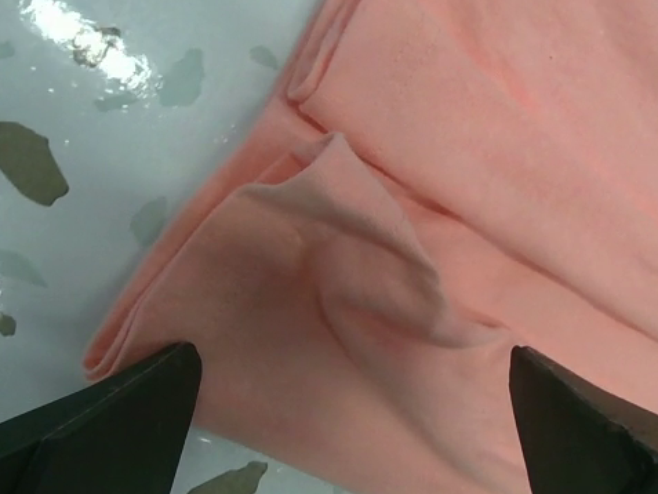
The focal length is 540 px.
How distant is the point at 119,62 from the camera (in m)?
0.142

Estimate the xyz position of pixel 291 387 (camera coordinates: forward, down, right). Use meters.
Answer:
(0.164, 0.043, -0.011)

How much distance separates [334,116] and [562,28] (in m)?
0.087

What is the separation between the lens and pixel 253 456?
165 mm

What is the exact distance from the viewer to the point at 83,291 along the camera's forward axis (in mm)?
146

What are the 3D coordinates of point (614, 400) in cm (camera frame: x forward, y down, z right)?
(9.6, 2.9, 5.4)

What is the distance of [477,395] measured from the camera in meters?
0.184

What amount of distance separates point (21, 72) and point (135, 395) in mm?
82

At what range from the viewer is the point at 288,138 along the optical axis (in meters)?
0.155

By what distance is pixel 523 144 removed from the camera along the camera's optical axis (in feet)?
0.571

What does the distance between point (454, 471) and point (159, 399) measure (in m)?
0.115

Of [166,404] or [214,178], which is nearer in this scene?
[166,404]

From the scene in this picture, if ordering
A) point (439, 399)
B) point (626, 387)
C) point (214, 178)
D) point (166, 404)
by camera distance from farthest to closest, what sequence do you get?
point (626, 387)
point (439, 399)
point (214, 178)
point (166, 404)

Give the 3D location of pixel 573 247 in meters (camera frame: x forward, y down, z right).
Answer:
(0.184, 0.000, 0.087)

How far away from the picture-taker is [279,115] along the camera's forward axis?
154 mm

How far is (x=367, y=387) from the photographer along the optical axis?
173 mm

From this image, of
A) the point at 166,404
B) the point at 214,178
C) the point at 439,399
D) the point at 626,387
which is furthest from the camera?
the point at 626,387

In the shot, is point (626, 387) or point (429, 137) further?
point (626, 387)

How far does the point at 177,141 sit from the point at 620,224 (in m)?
0.154

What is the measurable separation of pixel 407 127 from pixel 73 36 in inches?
3.54

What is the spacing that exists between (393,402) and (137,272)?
89 millimetres

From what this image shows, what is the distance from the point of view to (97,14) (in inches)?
5.48

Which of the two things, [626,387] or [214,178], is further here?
[626,387]
